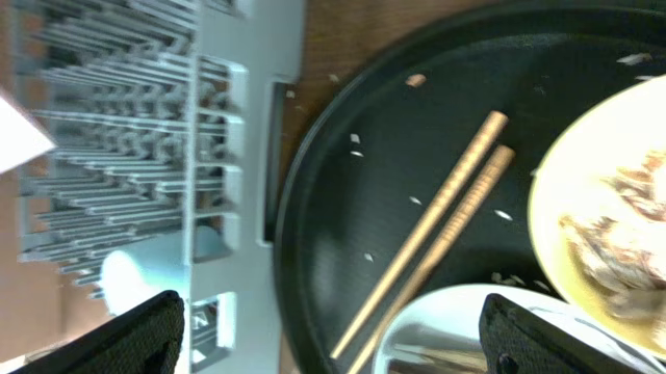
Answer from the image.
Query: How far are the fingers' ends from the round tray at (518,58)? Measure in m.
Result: 0.195 m
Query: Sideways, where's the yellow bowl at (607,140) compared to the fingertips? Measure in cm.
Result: right: 13.4 cm
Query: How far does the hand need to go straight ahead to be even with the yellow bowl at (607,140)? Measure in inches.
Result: 3.4 in
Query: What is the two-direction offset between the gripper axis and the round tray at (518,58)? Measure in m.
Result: right: 0.114 m, up: 0.057 m
